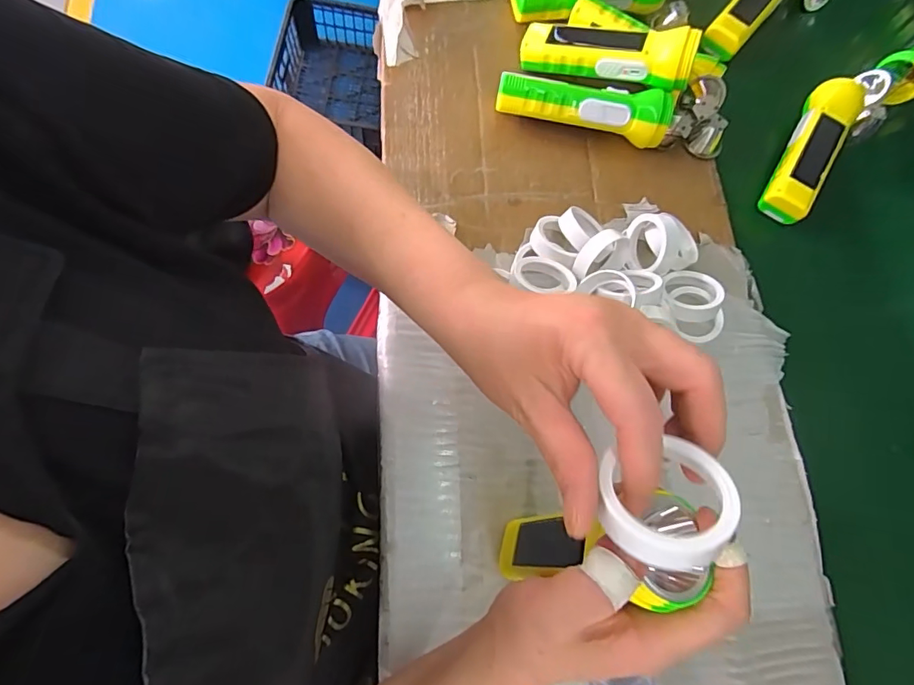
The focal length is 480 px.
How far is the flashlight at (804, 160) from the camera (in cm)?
46.9
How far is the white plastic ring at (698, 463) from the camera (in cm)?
18.9
